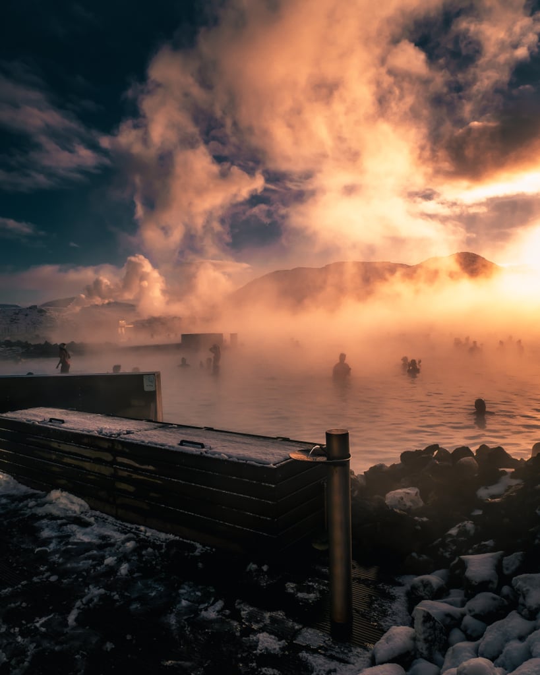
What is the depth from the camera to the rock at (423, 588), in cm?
381.2
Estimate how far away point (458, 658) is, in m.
2.873
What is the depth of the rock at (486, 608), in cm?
327.5
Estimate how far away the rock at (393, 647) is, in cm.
297.1
